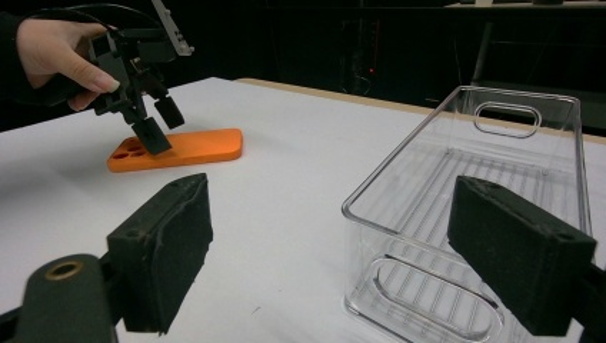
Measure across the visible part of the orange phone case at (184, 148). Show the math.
Actual size ≈ 15.1 cm
Edges: (111, 156), (242, 143)
Size in the image = √((242 − 111)² + (156 − 143)²) = 132 px
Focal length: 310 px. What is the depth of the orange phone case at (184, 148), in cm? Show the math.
Distance from the camera = focal length × actual size / size in the image = 310 × 15.1 / 132 = 35.5 cm
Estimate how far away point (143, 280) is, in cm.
6.1
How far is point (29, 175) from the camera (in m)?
0.35
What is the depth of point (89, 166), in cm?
36.3
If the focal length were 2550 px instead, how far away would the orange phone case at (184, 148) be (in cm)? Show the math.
Distance from the camera = focal length × actual size / size in the image = 2550 × 15.1 / 132 = 291.7 cm
